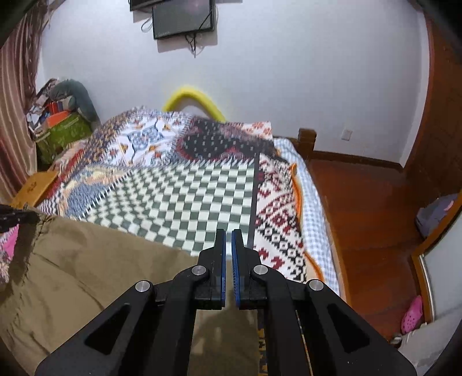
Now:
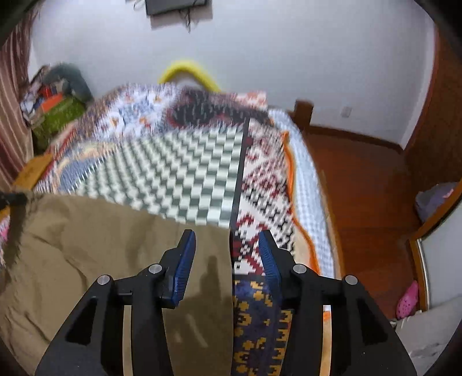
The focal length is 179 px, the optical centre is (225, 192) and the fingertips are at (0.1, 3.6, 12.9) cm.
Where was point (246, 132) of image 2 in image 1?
[257, 166]
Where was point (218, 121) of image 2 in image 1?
[229, 155]
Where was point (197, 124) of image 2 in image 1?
[208, 157]
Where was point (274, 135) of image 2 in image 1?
[283, 168]
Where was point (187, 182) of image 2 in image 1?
[202, 215]
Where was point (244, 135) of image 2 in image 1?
[255, 169]
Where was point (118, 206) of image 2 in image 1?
[134, 237]
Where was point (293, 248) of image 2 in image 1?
[305, 278]
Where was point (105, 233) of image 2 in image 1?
[120, 263]
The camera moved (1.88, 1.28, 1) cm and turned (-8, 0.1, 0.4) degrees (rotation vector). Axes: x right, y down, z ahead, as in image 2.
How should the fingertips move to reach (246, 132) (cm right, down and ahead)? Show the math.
Match in image 1: (257, 166)
Lens distortion: small
With the camera's turn undone = (257, 166) rotated by (8, -0.1, -0.4) degrees = (257, 140)
Shift in x = 257 - 246 = 11 px
Pixels from centre = 257 - 225 = 32 px
Depth = (focal length * move right - pixels from centre * move ahead) / shift = (179 * 1.88 - 32 * 1) / 11 = (336.52 - 32) / 11 = 304.52 / 11 = 27.7 cm
Right of the camera: about 3.3 cm
Down from the camera: about -9.6 cm
From the fingertips = (right, down, depth) - fingertips = (3.3, -9.6, 27.7) - (0.1, 3.6, 12.9) = (3.2, -13.2, 14.8) cm
Between the fingers? no
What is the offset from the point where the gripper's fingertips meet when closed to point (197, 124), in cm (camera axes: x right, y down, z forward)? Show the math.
Match in image 1: (208, 157)
Lens distortion: too large to triangulate
Depth by eye: about 31.6 cm
Right of the camera: about -5.4 cm
Down from the camera: about -12.6 cm
From the fingertips = (right, down, depth) - fingertips = (-5.4, -12.6, 31.6) - (0.1, 3.6, 12.9) = (-5.5, -16.2, 18.7) cm
Between the fingers? no
